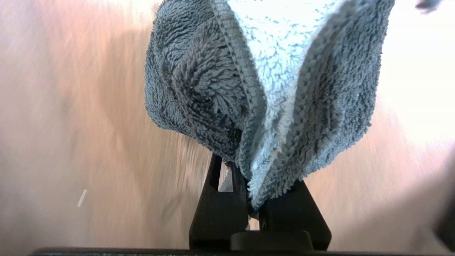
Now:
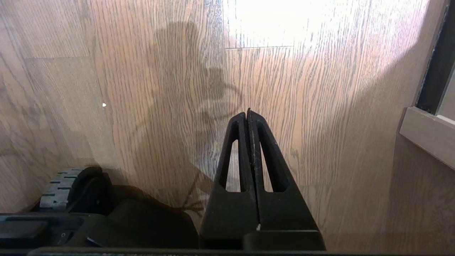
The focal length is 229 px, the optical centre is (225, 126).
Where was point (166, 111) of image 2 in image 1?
[153, 211]
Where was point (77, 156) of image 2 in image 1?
[48, 244]
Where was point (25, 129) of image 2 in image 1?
out of view
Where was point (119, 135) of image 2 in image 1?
[98, 228]
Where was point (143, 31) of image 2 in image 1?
[132, 132]
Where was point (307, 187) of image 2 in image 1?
out of view
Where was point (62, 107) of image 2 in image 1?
[34, 197]
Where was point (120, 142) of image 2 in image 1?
[99, 234]
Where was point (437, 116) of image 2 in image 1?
out of view
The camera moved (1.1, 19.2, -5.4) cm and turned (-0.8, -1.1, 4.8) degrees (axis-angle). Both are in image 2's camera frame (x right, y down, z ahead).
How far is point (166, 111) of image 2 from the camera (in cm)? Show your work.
Same point in image 1: (153, 211)
Lens distortion: small
With the camera's turn undone = (153, 211) rotated by (0.8, 1.1, -4.8) degrees = (165, 212)
Disparity in y = 212 - 111 = 101 px
Pixels from centre = 212 - 126 = 86 px
Depth = (focal length × move down - pixels from centre × move ahead) / disparity = (229 × 19.2 - 86 × (-5.4)) / 101 = (4396.8 - (-464.4)) / 101 = 4861.2 / 101 = 48.1 cm
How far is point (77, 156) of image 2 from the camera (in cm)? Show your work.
Same point in image 1: (48, 244)
Lens distortion: small
With the camera's turn undone = (48, 244) rotated by (0.8, 1.1, -4.8) degrees = (66, 252)
Disparity in y = 252 - 156 = 96 px
Pixels from centre = 252 - 126 = 126 px
Depth = (focal length × move down - pixels from centre × move ahead) / disparity = (229 × 19.2 - 126 × (-5.4)) / 96 = (4396.8 - (-680.4)) / 96 = 5077.2 / 96 = 52.9 cm
